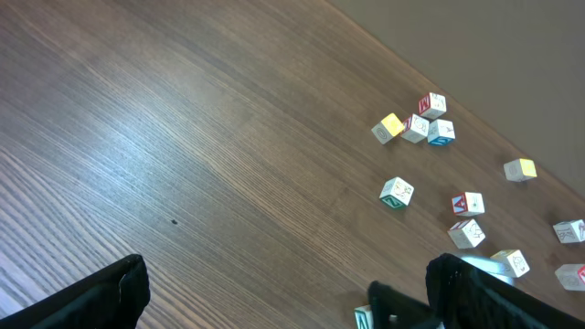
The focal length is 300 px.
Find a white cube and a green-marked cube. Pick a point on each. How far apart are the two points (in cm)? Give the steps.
White cube: at (510, 257), depth: about 41.9 cm
Green-marked cube: at (398, 190), depth: about 40.4 cm
Offset across the image: about 19.2 cm
Depth offset = 41.9 - 40.4 = 1.5 cm
Distance = sqrt(offset across the image^2 + depth offset^2) = sqrt(19.2^2 + 1.5^2) = 19.3 cm
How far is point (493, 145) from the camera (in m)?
0.53
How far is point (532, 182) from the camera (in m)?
0.53
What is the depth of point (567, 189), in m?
0.54
